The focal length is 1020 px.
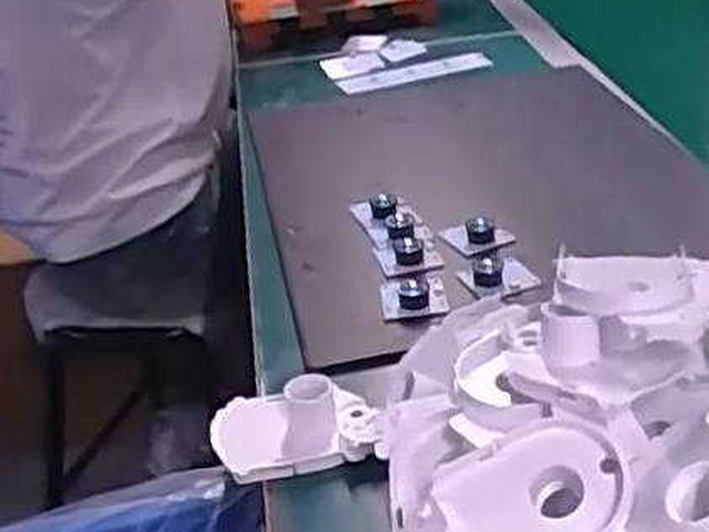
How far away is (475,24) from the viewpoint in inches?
46.18

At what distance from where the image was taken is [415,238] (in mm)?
741

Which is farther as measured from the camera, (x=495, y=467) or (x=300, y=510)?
(x=300, y=510)

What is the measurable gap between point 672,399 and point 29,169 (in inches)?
33.22

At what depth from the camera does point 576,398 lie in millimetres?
441

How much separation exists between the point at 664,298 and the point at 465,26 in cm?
76.0

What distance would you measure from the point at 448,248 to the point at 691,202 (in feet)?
1.566

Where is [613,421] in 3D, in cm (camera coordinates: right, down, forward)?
(11.2, 6.8, 43.3)

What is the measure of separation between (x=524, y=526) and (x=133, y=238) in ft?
2.674

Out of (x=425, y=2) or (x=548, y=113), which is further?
(x=425, y=2)

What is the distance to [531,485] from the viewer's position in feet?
1.446

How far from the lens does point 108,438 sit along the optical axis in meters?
1.707

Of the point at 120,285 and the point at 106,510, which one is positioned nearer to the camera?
the point at 106,510

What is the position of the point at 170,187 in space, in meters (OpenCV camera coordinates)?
(-0.206, -0.088, 1.174)

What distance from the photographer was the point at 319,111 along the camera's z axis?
39.98 inches

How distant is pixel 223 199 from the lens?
123.0 cm

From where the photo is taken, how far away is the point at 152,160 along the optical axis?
3.791 ft

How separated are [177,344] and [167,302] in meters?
0.058

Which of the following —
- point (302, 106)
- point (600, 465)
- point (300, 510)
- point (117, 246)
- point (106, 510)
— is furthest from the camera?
point (117, 246)

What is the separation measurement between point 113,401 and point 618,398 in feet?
4.428

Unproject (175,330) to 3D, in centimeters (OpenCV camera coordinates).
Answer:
(-21.4, 7.8, 125.7)

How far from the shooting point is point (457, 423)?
476mm

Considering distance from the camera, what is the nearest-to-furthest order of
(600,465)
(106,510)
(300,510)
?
(600,465), (300,510), (106,510)
